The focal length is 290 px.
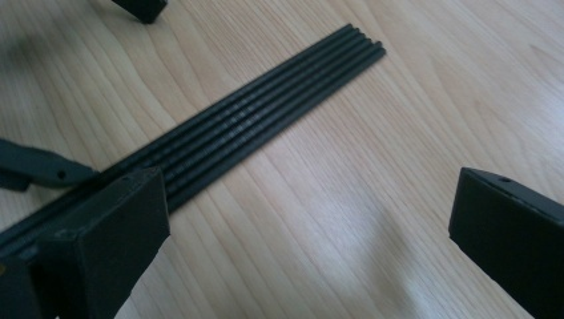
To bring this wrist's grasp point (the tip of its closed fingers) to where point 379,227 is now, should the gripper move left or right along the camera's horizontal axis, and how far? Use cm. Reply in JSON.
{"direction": "right", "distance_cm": 3.2}

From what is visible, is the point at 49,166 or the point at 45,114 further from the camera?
the point at 45,114

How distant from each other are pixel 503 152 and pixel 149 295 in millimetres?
166

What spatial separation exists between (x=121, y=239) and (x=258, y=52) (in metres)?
0.119

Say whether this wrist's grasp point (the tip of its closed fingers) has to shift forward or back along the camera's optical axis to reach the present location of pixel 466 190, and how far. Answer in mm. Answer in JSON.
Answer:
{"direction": "back", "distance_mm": 34}

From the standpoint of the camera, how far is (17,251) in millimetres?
110

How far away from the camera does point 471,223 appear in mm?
77

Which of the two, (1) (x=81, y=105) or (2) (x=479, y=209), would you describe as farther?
(1) (x=81, y=105)

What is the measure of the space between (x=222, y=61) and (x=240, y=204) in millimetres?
76

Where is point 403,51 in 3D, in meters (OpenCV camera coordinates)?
(0.067, -0.059, 0.157)

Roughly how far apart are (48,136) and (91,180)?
37 mm

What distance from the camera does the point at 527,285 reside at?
64 mm

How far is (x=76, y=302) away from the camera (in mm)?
54

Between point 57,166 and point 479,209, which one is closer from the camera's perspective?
point 479,209

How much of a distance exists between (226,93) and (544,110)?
159mm

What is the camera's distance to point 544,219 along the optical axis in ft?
0.193

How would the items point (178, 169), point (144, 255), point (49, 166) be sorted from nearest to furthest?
point (144, 255) < point (49, 166) < point (178, 169)

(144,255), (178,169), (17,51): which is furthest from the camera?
(17,51)

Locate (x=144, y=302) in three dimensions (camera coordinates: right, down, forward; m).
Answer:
(-0.052, 0.054, 0.108)

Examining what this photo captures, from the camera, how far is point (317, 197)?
12.5cm

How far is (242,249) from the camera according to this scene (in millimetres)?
116

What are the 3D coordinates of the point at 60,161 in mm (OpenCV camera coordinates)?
(-79, 1, 103)

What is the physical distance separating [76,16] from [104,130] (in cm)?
7.9

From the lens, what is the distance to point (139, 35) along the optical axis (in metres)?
0.157

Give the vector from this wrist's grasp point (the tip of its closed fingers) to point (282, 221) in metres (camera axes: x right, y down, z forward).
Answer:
(-0.008, 0.019, 0.008)

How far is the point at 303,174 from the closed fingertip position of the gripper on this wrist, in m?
0.016

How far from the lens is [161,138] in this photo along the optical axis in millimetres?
129
